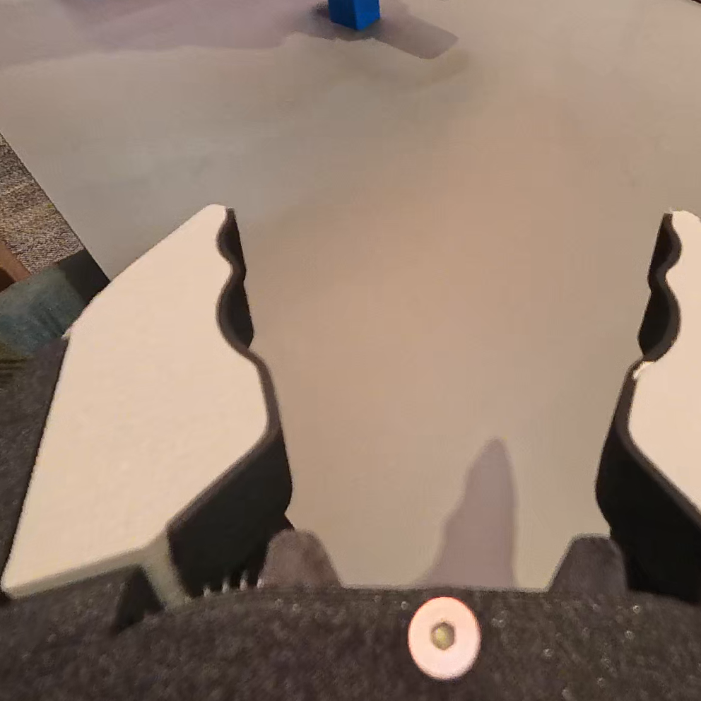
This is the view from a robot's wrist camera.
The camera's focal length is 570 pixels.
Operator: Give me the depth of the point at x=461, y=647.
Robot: About 0.056m.
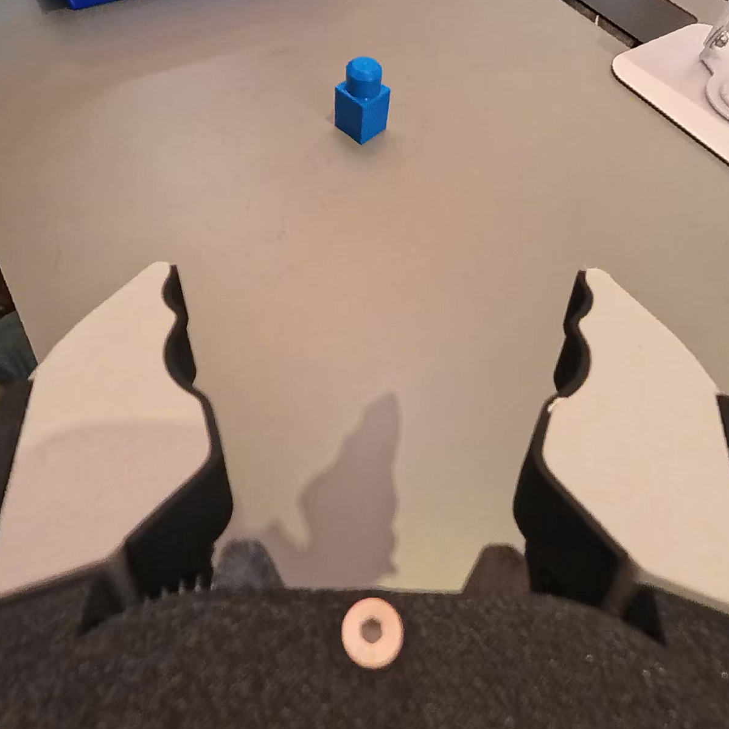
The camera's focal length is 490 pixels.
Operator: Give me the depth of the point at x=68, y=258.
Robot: About 0.322m.
